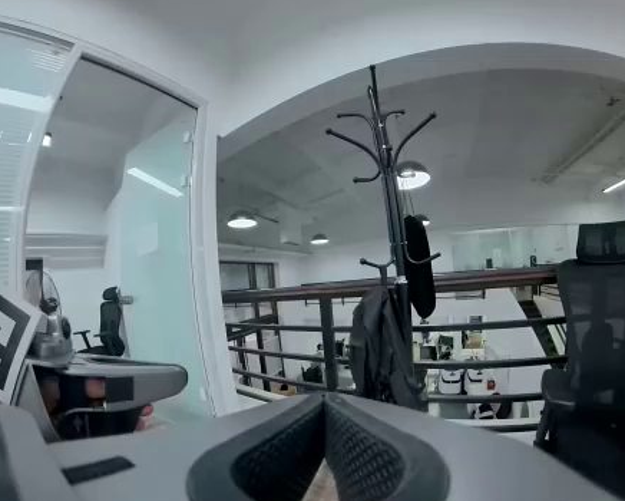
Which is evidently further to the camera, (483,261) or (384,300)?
(483,261)

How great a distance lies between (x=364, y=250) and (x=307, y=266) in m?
1.720

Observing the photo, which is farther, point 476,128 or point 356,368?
point 476,128

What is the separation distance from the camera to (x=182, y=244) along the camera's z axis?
129.9 cm

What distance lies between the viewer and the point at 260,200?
187.92 inches

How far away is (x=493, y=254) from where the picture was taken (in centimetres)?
463.4

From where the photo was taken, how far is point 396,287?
0.669 m

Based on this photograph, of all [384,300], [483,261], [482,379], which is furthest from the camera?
[483,261]

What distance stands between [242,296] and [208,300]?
0.747 ft

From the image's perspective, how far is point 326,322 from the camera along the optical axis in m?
1.098

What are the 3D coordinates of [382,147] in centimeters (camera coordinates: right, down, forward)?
(24.2, -37.5, 73.9)

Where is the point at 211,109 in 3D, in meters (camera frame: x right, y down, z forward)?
(-0.752, -1.072, 1.467)

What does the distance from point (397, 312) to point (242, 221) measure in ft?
11.915

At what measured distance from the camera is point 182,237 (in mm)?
1304

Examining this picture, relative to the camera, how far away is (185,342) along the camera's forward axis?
4.033 ft

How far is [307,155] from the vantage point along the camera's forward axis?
381.4cm

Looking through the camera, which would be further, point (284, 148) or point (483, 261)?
point (483, 261)

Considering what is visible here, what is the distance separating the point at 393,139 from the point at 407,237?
3.427m

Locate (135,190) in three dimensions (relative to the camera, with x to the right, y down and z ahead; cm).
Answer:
(-144.4, -54.2, 153.3)

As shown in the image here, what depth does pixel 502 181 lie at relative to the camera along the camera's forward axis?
3946 millimetres

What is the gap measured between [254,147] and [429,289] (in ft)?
11.866

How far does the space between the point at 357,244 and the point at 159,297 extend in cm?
522.4

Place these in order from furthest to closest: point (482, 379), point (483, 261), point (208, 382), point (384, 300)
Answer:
point (483, 261) > point (482, 379) > point (208, 382) > point (384, 300)
